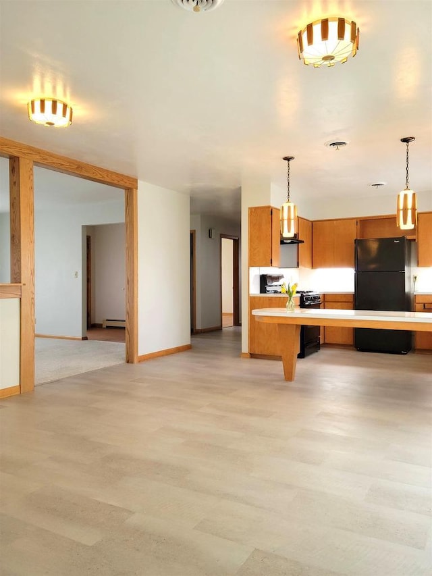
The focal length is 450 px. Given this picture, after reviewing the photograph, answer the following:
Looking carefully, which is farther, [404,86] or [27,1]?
[404,86]

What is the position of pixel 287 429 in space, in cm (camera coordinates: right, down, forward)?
(53, 106, 338)

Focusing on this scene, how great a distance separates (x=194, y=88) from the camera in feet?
10.4

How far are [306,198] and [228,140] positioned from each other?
11.6 feet

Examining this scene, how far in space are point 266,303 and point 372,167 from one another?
2.24m

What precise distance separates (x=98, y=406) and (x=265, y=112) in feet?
9.46

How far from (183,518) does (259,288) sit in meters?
4.68

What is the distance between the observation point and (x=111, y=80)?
305 centimetres

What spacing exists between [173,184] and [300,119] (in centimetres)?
294

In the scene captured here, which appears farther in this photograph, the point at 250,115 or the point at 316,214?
the point at 316,214

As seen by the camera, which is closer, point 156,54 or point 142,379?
point 156,54

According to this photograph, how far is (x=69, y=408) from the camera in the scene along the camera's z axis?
3.95m

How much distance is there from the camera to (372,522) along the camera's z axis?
209 centimetres

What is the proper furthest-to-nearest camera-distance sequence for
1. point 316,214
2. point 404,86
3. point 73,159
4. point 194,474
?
point 316,214 > point 73,159 > point 404,86 > point 194,474

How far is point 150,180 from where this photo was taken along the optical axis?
6.23 metres

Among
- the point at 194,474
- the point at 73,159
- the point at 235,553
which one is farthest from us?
the point at 73,159

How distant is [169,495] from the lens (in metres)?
2.36

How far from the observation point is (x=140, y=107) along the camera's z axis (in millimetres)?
3496

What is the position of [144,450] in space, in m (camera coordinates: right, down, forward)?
(-0.48, 1.07, 2.99)

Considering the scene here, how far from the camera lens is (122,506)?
2.24m

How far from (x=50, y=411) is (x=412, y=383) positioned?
3678 mm

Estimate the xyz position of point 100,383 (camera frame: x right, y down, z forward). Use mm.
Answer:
(-1263, 1045, 4945)

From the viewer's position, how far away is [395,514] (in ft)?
7.11
